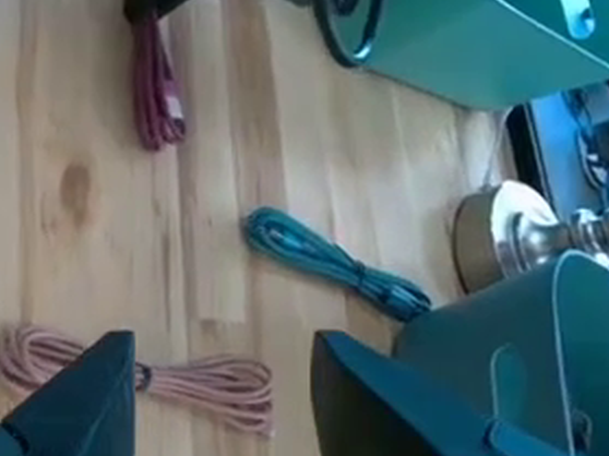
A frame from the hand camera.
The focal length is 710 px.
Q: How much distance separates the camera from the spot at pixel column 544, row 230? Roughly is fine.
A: 23 in
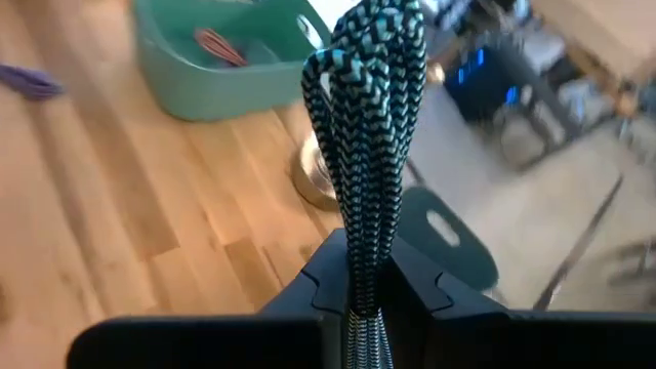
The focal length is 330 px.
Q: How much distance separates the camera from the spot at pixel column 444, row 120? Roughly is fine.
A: 102 in
